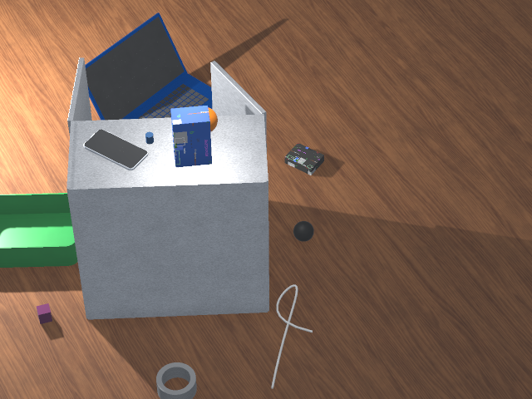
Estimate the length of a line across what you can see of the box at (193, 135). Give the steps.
Actual size ≈ 9.3 cm
Edge pixels: (173, 137), (210, 134)
Apparent size = √((210 − 173)² + (137 − 134)²) = 37 px
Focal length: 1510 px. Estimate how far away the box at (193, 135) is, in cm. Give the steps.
Distance = focal length × actual size ÷ apparent size = 1510 × 9.3 ÷ 37 = 379.5 cm
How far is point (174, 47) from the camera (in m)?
4.799
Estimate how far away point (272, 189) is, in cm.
450.6
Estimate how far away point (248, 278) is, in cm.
407.6
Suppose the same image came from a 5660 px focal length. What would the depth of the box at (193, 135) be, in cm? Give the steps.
Distance = focal length × actual size ÷ apparent size = 5660 × 9.3 ÷ 37 = 1422.6 cm
